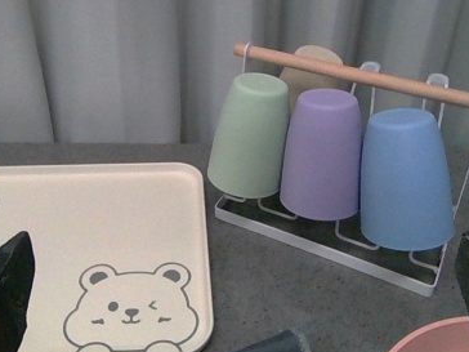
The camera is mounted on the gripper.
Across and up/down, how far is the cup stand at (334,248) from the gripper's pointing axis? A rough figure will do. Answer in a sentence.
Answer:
It's 131 mm right and 285 mm down in the gripper's frame.
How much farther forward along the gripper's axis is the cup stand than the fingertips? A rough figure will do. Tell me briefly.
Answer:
The cup stand: 304 mm.
